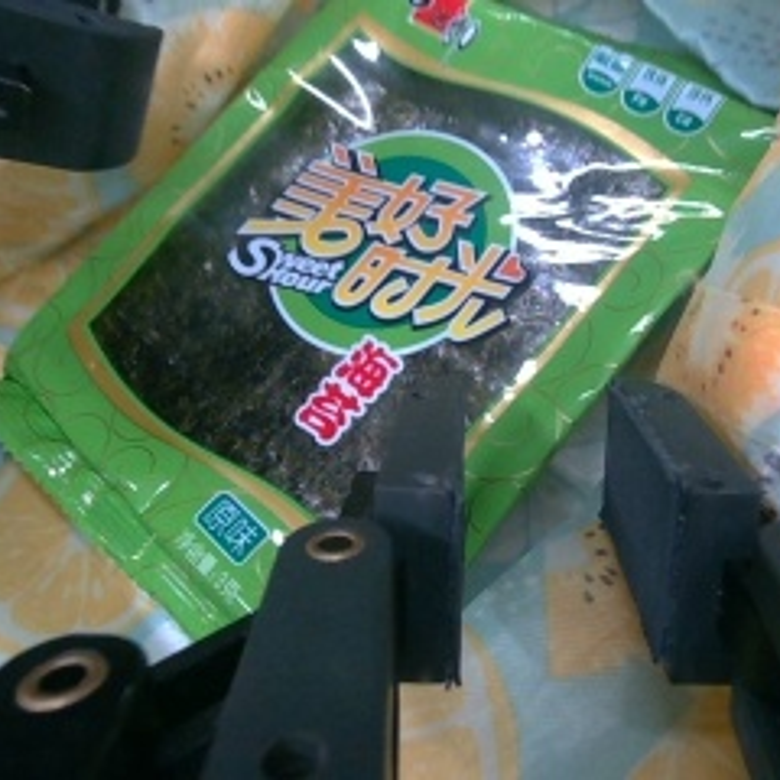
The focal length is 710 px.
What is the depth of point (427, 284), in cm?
13.3
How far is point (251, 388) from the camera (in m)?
0.131
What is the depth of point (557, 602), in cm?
10.2
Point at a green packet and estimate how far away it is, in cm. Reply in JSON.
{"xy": [437, 212], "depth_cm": 13.8}
